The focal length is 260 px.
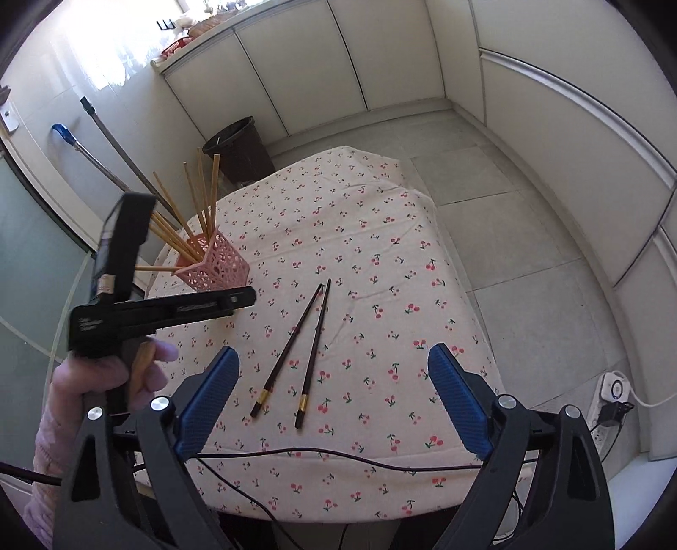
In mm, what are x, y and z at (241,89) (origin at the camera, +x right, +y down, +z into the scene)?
(-420, -866, 896)

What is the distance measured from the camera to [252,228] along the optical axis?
479mm

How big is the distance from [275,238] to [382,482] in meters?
0.399

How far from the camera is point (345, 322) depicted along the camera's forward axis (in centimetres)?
31.8

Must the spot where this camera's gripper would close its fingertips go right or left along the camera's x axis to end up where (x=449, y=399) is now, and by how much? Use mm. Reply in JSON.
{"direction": "right", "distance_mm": 44}

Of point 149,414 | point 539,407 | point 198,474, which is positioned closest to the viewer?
point 149,414

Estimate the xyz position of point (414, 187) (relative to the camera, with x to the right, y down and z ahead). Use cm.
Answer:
(26.6, -30.2, 79.1)

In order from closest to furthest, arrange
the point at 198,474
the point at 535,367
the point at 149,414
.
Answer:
the point at 149,414, the point at 198,474, the point at 535,367

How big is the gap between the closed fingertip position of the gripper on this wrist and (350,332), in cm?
18.2

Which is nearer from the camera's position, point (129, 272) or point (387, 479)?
point (129, 272)

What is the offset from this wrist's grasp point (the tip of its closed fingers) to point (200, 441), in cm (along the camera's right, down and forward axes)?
(-4.6, 1.8, -6.3)

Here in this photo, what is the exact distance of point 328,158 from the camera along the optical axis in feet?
1.761

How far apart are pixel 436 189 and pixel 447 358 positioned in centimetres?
78.7

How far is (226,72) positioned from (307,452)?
1330mm

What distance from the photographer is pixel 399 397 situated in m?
0.248

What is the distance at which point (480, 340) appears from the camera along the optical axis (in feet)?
0.843

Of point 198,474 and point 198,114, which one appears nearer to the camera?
point 198,474

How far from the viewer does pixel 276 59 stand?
0.804 m

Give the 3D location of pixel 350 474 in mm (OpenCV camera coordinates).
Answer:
(17, 202, 216)

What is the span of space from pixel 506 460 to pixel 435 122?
4.323 feet

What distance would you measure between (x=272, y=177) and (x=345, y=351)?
451 millimetres

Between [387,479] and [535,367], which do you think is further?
[535,367]

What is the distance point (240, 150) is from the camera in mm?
914

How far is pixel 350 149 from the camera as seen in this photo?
1.768 ft

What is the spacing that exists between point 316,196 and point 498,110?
726mm

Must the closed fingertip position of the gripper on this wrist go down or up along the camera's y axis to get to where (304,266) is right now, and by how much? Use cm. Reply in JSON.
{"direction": "up", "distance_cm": 5.6}

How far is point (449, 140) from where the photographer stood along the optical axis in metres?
0.891
